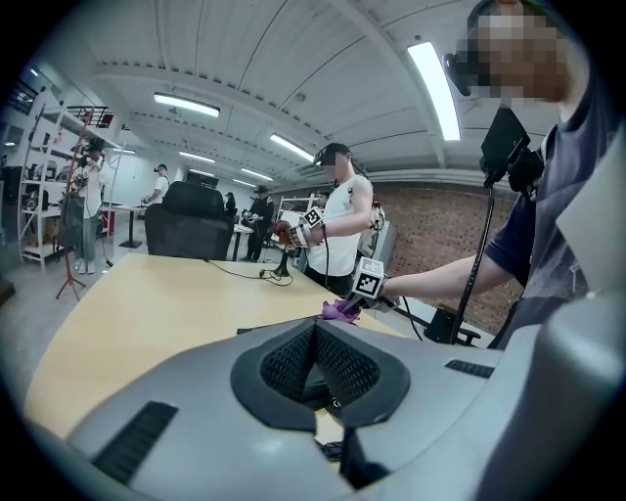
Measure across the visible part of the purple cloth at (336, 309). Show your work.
Actual span ≈ 11.7 cm
Opposite edges: (323, 308), (359, 313)
Span in the image = √((359 - 323)² + (313 - 308)²) = 36 px
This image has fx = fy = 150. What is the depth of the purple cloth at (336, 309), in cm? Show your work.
Depth = focal length · actual span / span in the image = 150 · 11.7 / 36 = 48.8 cm
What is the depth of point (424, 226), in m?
2.344
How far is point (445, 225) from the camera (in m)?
2.061
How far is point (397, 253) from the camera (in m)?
2.710
